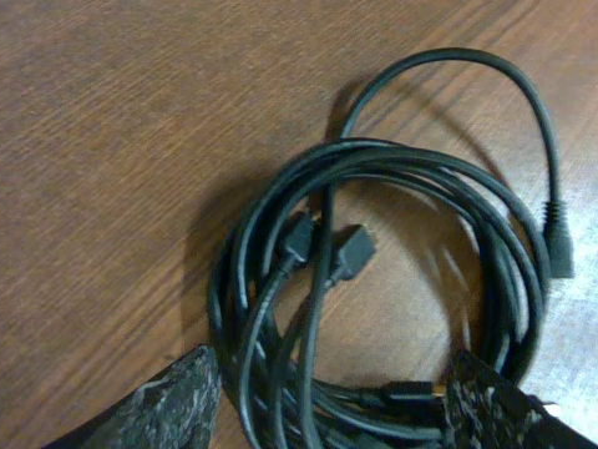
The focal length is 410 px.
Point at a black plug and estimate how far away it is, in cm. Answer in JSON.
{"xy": [557, 231], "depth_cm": 20.7}
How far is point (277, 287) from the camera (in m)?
0.153
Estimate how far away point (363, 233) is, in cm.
17.5
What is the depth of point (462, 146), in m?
0.214
